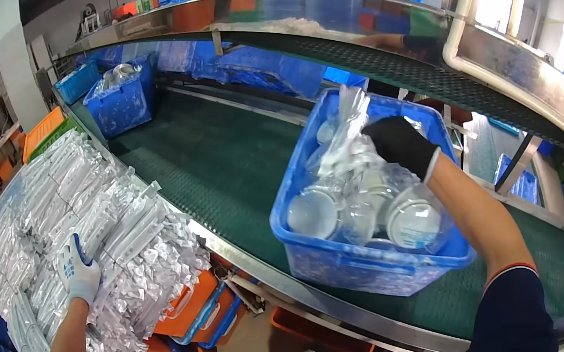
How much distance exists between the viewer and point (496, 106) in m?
0.355

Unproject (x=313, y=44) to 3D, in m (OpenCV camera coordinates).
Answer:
(0.076, -0.354, 0.570)

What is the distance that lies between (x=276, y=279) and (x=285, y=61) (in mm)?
814

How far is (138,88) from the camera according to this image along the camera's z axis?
3.378ft

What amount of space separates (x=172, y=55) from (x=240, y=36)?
1.015m

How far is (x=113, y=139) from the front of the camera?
3.793 feet

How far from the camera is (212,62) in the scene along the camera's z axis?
121.8cm

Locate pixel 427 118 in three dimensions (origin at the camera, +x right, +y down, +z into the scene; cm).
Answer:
(46.2, -18.6, 65.3)

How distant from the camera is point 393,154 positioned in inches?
14.67

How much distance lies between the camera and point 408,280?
16.22 inches

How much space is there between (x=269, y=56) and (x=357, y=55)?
1.573 ft

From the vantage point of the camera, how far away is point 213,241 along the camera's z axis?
69.4 cm

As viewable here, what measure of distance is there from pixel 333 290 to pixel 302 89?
0.925 m

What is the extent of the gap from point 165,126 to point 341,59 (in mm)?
1032

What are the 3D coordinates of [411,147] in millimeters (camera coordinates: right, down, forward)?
(209, -46, 347)

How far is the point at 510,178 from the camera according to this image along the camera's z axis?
2.025 feet

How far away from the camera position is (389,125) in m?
0.392
